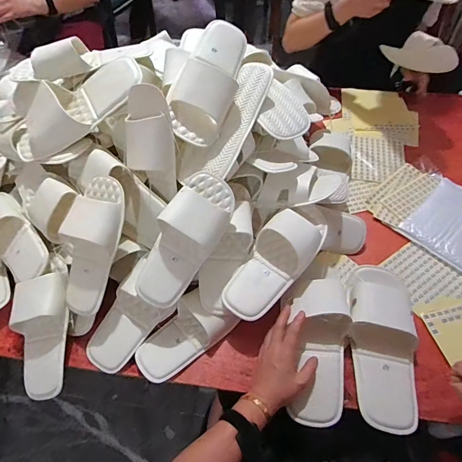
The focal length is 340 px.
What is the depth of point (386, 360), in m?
0.545
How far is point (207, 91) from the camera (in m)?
0.581
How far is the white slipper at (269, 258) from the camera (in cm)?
60.6
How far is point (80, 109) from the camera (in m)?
0.579
